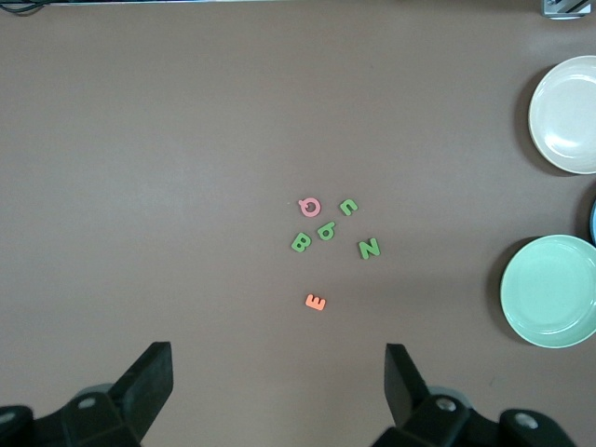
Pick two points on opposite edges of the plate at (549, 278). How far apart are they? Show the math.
Actual span ≈ 19.5 cm
Edges: (548, 237), (548, 346)
Apparent span = 346 − 237 = 109 px
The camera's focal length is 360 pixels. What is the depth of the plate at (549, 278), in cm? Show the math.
Depth = focal length × actual span / apparent span = 360 × 19.5 / 109 = 64.4 cm
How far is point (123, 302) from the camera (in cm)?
63.3
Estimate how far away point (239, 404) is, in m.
0.646
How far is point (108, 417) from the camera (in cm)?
9.7
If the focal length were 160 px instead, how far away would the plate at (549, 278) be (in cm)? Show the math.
Depth = focal length × actual span / apparent span = 160 × 19.5 / 109 = 28.6 cm
